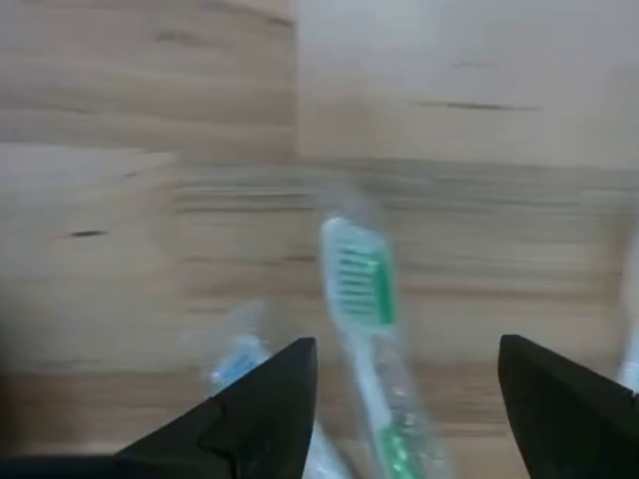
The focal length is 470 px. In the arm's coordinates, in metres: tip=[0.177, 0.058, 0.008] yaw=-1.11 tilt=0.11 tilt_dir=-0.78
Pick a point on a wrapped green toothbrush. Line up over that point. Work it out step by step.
Wrapped green toothbrush: pixel (371, 335)
Spot straight below the gripper: (397, 306)
Error right in the image ≈ -0.007 m
Error up in the image ≈ -0.009 m
Image right, in the arm's axes = (cos(yaw), sin(yaw)) = (cos(-1.11), sin(-1.11)) = (0.445, -0.896)
Image up, in the arm's axes = (-sin(yaw), cos(yaw)) = (0.896, 0.445)
Move = error right × image right + error up × image up = -0.007 × (0.445, -0.896) + (-0.009) × (0.896, 0.445) = (-0.011, 0.002) m
New position = tip + move = (0.177, 0.058) + (-0.011, 0.002) = (0.166, 0.060) m
Distance to move = √((-0.011)² + 0.002²) = 0.011 m
Already lined up (within 0.02 m)? 0.011 < 0.02, so yes
